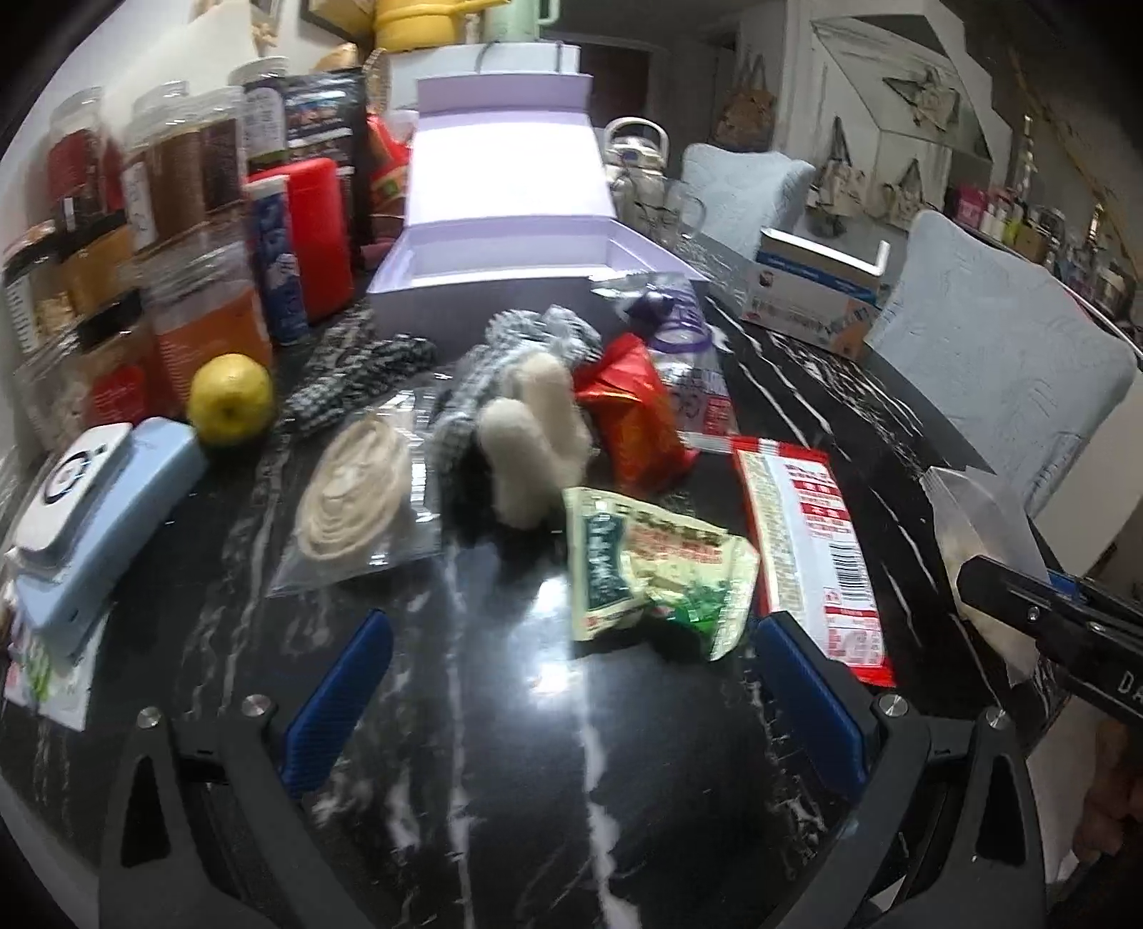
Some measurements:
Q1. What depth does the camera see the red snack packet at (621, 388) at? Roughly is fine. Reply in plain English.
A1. Looking through the camera, the red snack packet at (621, 388) is about 7 inches away.

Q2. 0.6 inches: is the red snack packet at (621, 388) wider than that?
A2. Yes

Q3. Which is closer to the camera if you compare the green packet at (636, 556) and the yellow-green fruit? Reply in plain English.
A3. Between the green packet at (636, 556) and the yellow-green fruit, the lens is nearest to the green packet.

